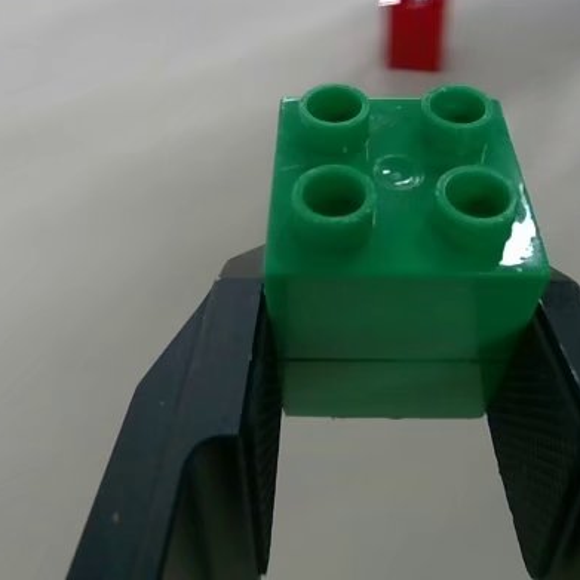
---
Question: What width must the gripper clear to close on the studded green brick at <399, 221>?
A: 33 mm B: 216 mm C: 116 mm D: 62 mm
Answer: A

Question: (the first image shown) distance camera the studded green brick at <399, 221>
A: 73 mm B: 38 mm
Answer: A

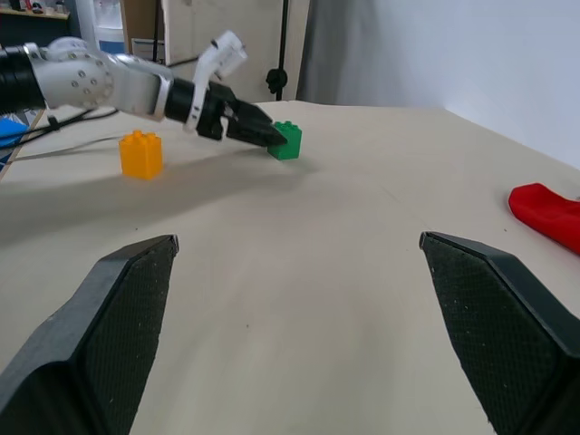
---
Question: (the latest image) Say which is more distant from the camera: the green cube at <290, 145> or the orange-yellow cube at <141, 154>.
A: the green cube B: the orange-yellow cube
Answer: A

